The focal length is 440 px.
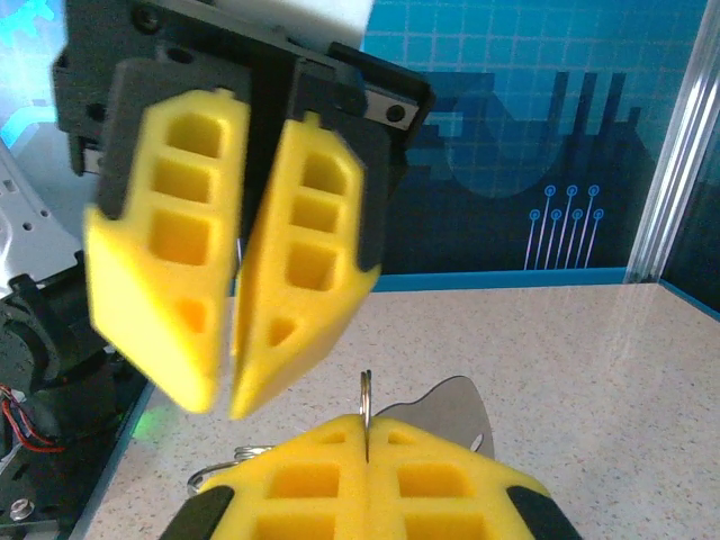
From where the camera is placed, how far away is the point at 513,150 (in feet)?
2.17

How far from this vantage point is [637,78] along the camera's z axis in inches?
24.92

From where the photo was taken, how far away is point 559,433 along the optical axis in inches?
15.71

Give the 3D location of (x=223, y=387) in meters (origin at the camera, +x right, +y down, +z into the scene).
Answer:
(-0.141, 0.115, 0.447)

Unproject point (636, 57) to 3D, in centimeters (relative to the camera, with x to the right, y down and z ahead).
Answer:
(39.2, -30.9, 62.1)

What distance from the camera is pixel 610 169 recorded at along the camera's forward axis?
690mm

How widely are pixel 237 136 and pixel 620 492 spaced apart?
39.5 cm

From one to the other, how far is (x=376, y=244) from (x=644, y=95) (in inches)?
28.80

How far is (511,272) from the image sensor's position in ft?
2.44

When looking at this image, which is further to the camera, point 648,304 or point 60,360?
point 648,304

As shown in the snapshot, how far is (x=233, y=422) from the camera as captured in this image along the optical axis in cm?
40.2

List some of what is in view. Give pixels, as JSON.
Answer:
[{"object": "keyring", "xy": [366, 394]}]

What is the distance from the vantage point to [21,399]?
34.6cm

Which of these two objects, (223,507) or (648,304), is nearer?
(223,507)

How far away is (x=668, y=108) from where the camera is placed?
0.66 m

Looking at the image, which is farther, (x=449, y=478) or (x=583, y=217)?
(x=583, y=217)

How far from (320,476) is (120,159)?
0.07 meters

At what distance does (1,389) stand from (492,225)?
0.64 meters
